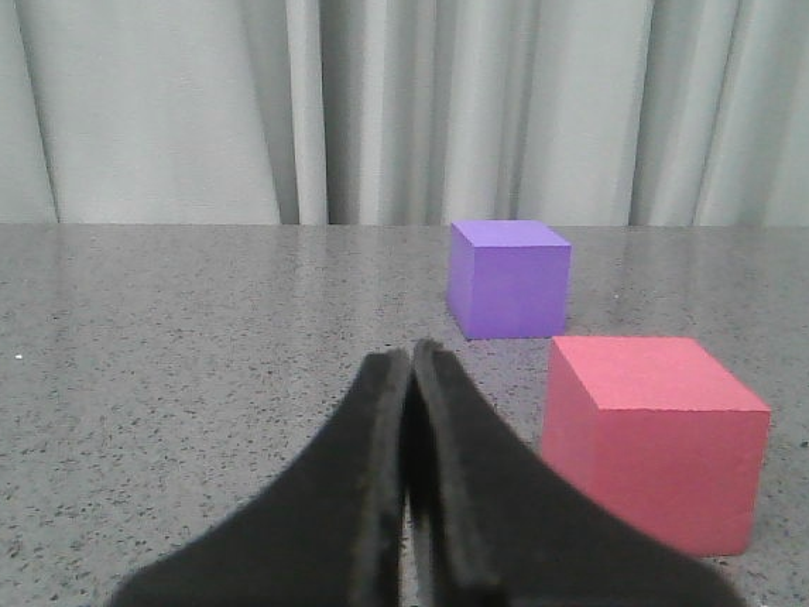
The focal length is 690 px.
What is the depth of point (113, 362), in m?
0.378
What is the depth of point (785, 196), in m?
0.748
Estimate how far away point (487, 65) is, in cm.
64.3
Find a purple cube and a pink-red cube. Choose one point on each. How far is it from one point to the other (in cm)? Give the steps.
Purple cube: at (508, 281), depth ~ 41.4 cm
Pink-red cube: at (655, 431), depth ~ 23.4 cm
Difference across the image ~ 4.5 cm
Depth difference = 41.4 - 23.4 = 18.0 cm
Total distance = sqrt(difference across the image**2 + depth difference**2) = sqrt(4.5**2 + 18.0**2) = 18.6 cm
